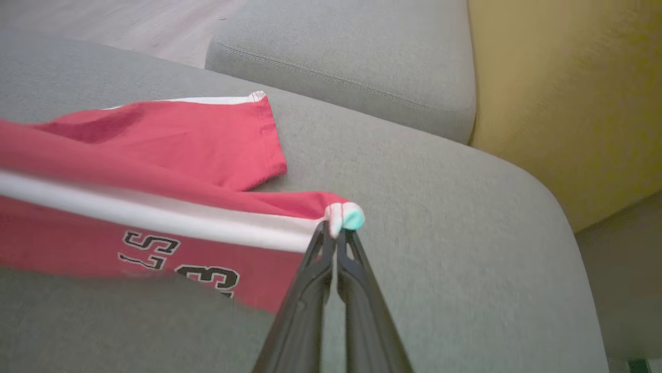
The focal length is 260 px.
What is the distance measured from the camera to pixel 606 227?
49.0 centimetres

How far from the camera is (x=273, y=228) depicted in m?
0.133

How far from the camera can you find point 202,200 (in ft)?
0.452

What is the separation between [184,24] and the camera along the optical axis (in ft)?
3.642

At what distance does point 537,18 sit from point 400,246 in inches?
18.96

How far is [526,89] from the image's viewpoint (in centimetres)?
39.7

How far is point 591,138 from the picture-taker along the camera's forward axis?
0.372 m

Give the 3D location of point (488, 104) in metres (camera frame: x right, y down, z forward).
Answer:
(0.304, -0.197, 0.487)

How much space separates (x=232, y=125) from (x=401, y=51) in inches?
15.48

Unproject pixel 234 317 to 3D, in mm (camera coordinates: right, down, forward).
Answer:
(-73, 83, 191)

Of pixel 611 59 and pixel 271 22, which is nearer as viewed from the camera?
pixel 611 59

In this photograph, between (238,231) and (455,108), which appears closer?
(238,231)

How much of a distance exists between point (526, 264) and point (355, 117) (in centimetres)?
27.3

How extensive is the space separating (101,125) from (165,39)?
3.581ft

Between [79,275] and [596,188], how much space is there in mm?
715

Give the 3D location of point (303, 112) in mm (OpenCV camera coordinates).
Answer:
(-37, -125, 337)

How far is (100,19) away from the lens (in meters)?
1.049

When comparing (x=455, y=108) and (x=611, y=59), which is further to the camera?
(x=455, y=108)

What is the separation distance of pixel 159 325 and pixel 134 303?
26 mm

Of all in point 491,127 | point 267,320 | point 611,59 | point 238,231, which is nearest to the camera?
point 238,231

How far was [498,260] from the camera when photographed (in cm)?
26.2

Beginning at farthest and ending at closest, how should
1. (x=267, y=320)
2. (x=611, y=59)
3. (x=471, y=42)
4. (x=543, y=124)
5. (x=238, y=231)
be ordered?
(x=471, y=42)
(x=543, y=124)
(x=611, y=59)
(x=267, y=320)
(x=238, y=231)

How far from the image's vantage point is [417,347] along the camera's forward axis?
203 millimetres
